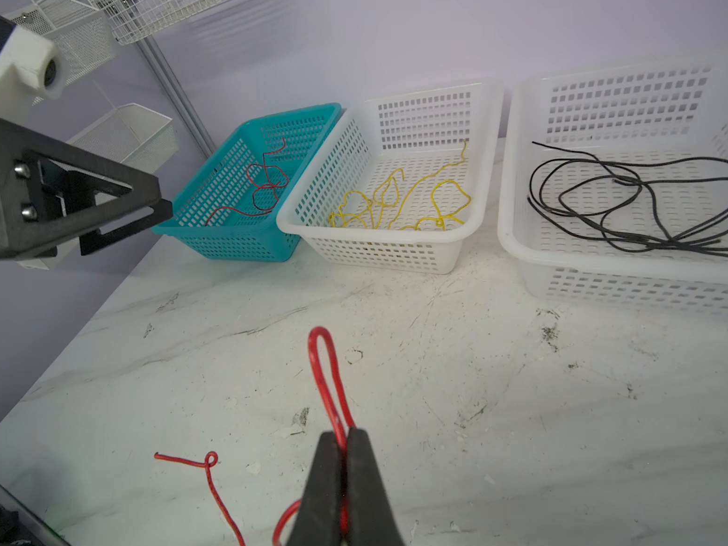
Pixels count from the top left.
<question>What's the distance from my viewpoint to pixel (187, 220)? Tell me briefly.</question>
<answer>Maybe 567mm.</answer>
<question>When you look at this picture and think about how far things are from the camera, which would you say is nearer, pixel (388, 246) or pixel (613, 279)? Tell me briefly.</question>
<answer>I'd say pixel (613, 279).</answer>
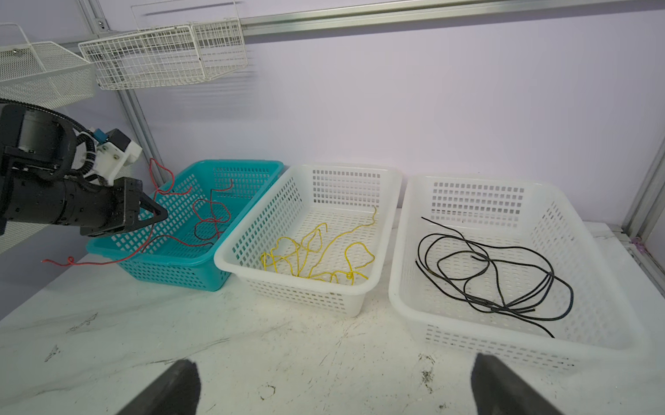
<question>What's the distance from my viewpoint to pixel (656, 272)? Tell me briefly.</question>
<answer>Maybe 532mm.</answer>
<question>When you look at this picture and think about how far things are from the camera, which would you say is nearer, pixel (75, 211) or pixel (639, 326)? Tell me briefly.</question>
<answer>I'd say pixel (639, 326).</answer>
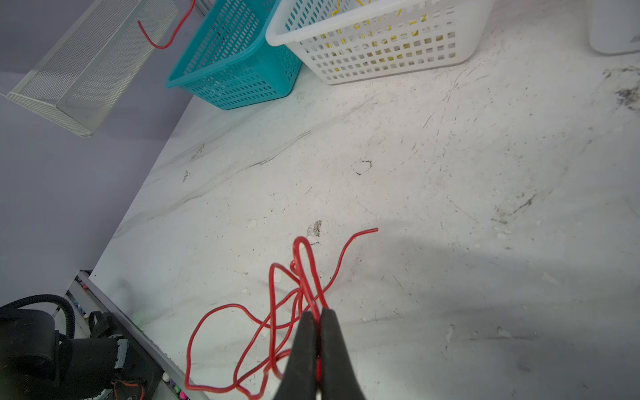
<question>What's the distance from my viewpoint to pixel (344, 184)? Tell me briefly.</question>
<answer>Maybe 265mm.</answer>
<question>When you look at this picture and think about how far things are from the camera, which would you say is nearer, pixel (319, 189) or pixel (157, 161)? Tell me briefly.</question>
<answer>I'd say pixel (319, 189).</answer>
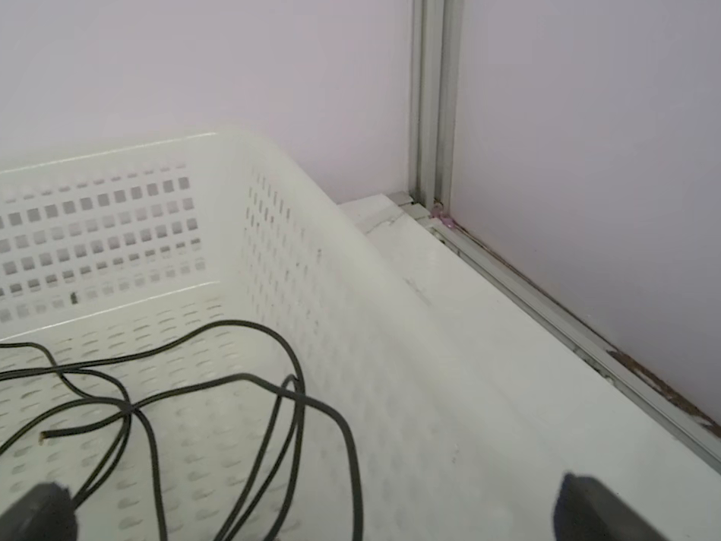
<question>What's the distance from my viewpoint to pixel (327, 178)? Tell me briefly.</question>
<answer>Maybe 478mm.</answer>
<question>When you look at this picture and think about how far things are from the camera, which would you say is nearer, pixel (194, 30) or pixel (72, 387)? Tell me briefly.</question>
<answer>I'd say pixel (72, 387).</answer>
